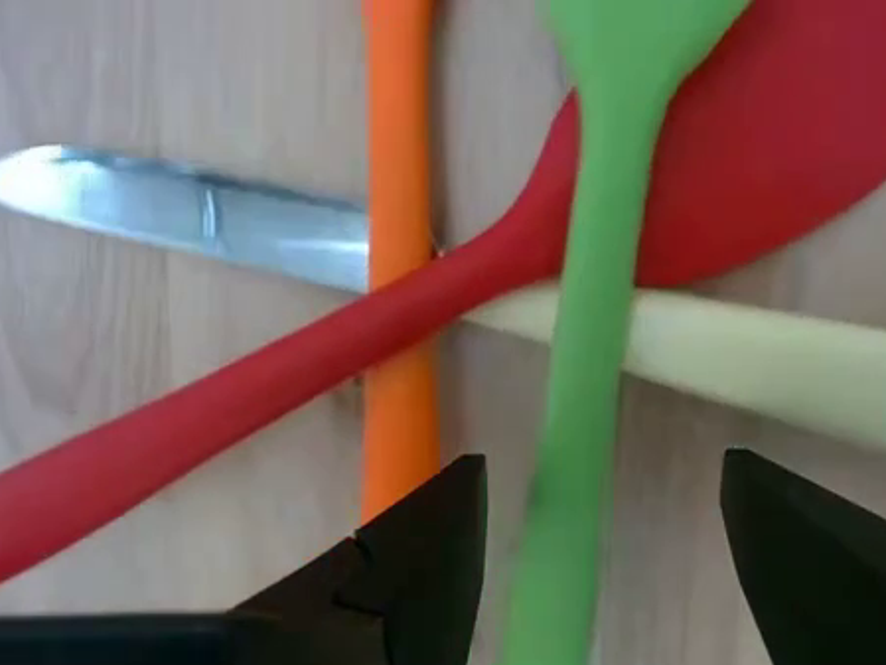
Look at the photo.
[INFO] fingertip-to-knife at pixel (x=180, y=208) distance: 3.9in
[INFO] the orange spatula at pixel (x=401, y=411) forward distance from tips along the tool axis: 0.3in
[INFO] gripper-frame in-plane fingertip move to the green spoon at pixel (x=583, y=338): 0.1in to the left, 0.9in up
[INFO] the red spatula at pixel (x=695, y=178) distance from fingertips: 2.0in
